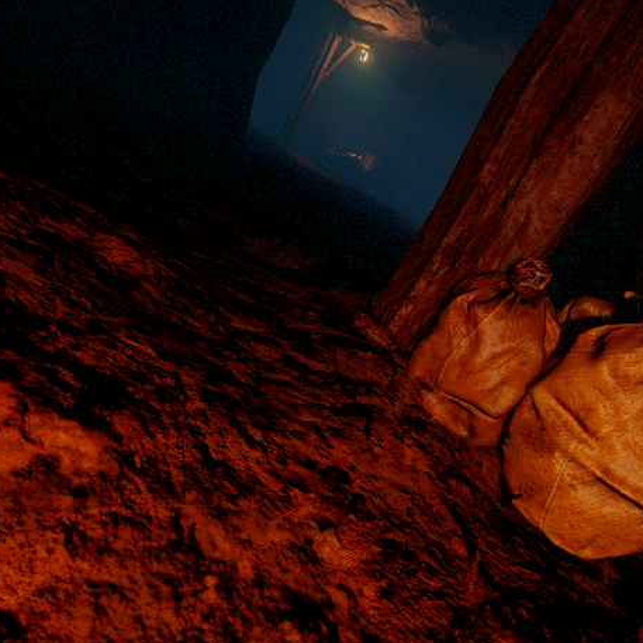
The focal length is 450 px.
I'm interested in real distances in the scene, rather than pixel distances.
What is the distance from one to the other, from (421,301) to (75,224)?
4.08ft

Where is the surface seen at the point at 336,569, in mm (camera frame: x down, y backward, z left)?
(469, -833, -31)

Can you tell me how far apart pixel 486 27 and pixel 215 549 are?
1303 centimetres

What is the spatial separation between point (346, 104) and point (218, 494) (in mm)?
28026

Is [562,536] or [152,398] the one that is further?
[562,536]

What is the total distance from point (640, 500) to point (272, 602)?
100 cm

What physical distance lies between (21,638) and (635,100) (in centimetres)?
207

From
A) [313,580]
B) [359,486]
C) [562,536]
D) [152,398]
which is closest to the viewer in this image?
[313,580]

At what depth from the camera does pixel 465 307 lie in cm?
144

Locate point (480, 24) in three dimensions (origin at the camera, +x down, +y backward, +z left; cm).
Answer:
(-701, -1075, -380)

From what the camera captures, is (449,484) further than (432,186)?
No

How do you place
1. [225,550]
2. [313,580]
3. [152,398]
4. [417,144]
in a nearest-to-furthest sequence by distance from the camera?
[225,550], [313,580], [152,398], [417,144]

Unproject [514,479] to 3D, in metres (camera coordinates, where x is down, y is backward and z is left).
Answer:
(0.49, -1.34, -0.59)

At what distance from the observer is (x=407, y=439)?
52.3 inches

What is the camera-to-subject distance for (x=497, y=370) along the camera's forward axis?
1384mm

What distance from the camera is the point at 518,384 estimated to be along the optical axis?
140cm

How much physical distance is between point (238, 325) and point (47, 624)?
3.42 feet

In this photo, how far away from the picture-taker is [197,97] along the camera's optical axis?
238 inches

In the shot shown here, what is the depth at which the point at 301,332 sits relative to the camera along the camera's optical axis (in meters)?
1.67

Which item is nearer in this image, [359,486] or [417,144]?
[359,486]

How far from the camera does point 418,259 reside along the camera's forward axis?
71.8 inches

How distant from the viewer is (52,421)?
769 mm

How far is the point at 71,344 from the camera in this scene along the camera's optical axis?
947mm
